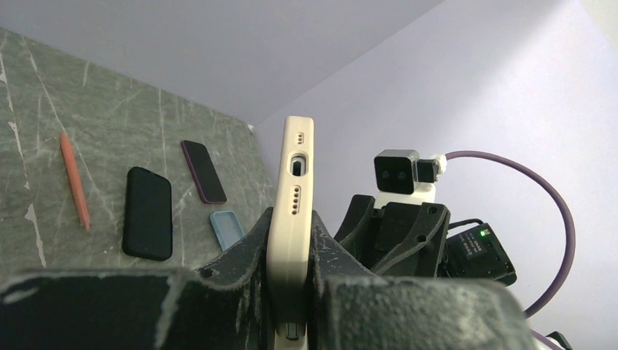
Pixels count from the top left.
Between the spot at (32, 113) and the spot at (271, 172), the nearer to the camera turns out to be the spot at (32, 113).
A string stretched from the spot at (271, 172) to the spot at (32, 113) would measure 24.0 in.
Between the spot at (156, 214) and the spot at (307, 127), the object deeper in the scene is the spot at (156, 214).
The spot at (82, 100) lies at roughly 19.5 in from the camera.
The estimated depth of the spot at (341, 185) from the camera is 35.5 in.
Taking depth into account, the spot at (307, 127) and the spot at (34, 39) are 22.6 in apart.
